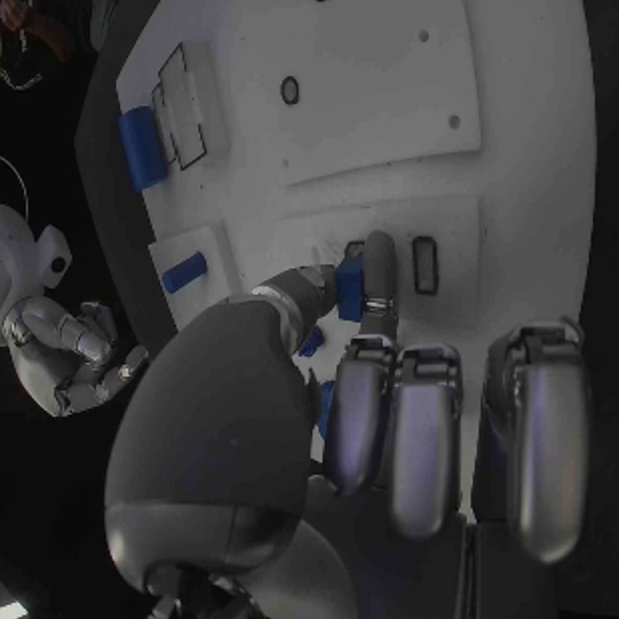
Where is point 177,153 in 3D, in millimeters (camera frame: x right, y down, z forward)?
(-102, -97, 185)

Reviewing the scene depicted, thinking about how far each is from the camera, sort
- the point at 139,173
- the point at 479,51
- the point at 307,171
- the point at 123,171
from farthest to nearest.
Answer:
the point at 123,171
the point at 139,173
the point at 307,171
the point at 479,51

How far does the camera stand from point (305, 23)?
10.7 centimetres

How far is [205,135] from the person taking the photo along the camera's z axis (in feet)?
0.528

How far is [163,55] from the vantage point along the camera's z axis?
17.9 centimetres

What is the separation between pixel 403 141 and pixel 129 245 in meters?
0.436

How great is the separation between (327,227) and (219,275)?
113 millimetres

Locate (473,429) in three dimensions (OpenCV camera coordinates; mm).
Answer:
(104, 60, 146)

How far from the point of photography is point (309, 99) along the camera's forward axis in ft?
0.406

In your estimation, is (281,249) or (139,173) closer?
(281,249)

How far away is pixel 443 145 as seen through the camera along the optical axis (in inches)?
3.84

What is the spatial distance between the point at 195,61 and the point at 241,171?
7.2 cm

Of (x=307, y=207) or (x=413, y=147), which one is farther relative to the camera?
(x=307, y=207)

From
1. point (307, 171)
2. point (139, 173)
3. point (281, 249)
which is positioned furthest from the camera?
point (139, 173)

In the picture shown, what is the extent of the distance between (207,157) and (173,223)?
116mm

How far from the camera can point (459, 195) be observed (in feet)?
0.347

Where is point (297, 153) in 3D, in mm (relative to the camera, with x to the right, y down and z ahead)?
(-7, -68, 140)

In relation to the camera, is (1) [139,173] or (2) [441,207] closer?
(2) [441,207]

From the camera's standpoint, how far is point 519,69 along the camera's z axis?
0.237 feet

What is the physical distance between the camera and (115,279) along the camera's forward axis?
51.8 cm

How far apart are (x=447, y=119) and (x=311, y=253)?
0.095 m

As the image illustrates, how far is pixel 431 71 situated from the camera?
3.46 inches

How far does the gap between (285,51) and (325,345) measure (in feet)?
0.508
